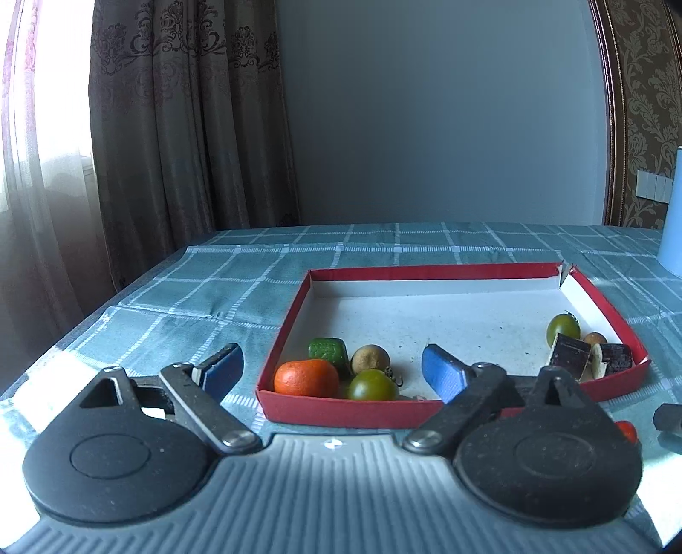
A person stands opposite the camera, facing it. Is 'reach right from the small brown fruit at pixel 596,338' the right advice for getting the brownish round fruit at pixel 370,359? yes
Relative to the small brown fruit at pixel 596,338, is steering to the right a move away from or toward it? toward
